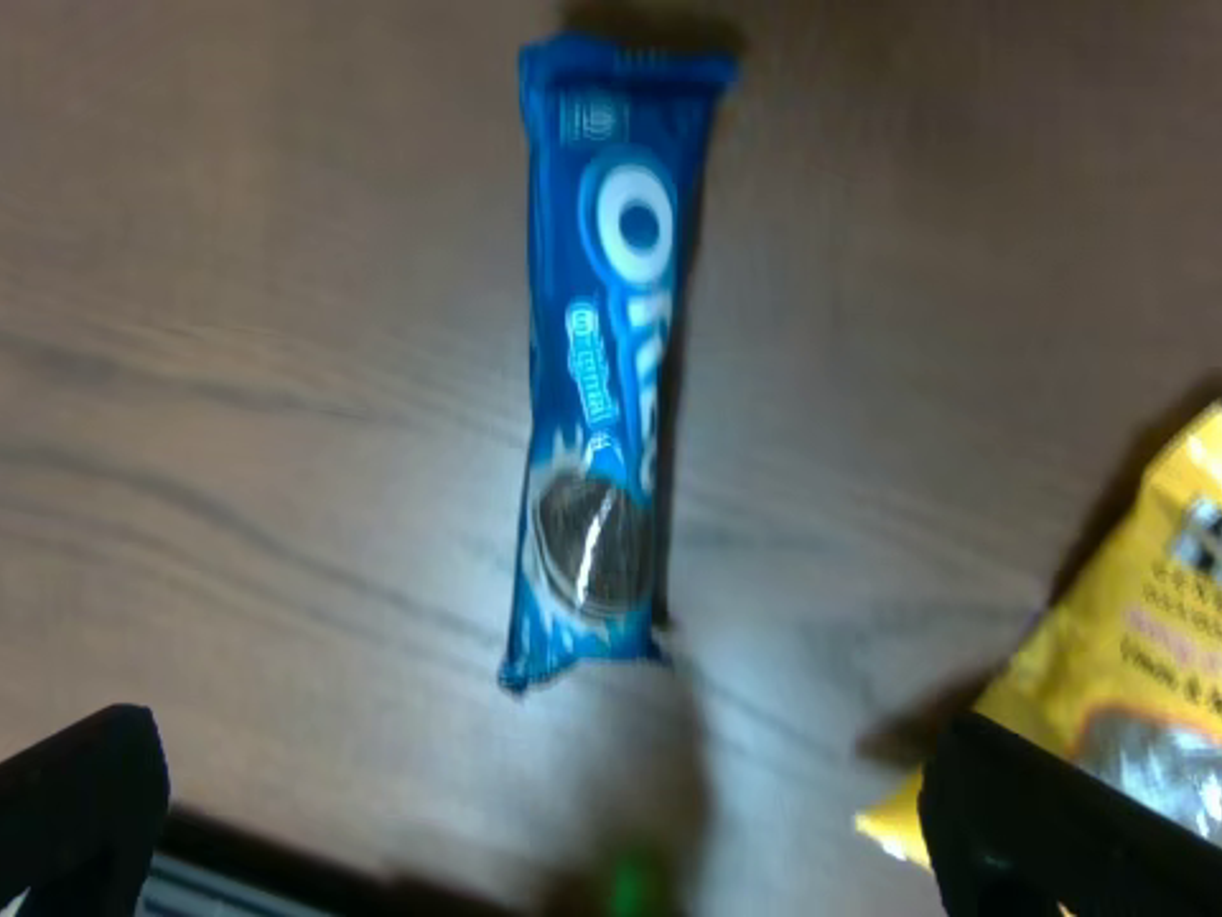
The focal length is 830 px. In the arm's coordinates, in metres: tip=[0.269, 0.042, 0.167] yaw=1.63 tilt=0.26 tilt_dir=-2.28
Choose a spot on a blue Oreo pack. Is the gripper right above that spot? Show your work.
Blue Oreo pack: pixel (604, 383)
Where the gripper would land: (625, 448)
Offset right in the image ≈ -0.006 m
Offset up in the image ≈ 0.017 m
Image right, in the arm's axes = (cos(yaw), sin(yaw)) = (cos(1.63), sin(1.63)) = (-0.059, 0.998)
Image up, in the arm's axes = (-sin(yaw), cos(yaw)) = (-0.998, -0.059)
Move = offset right × image right + offset up × image up = -0.006 × (-0.059, 0.998) + 0.017 × (-0.998, -0.059) = (-0.017, -0.007) m
New position = tip + move = (0.269, 0.042) + (-0.017, -0.007) = (0.252, 0.035) m
Distance to move = √((-0.017)² + (-0.007)²) = 0.018 m
Lined up (within 0.02 m)? 0.018 < 0.02, so yes
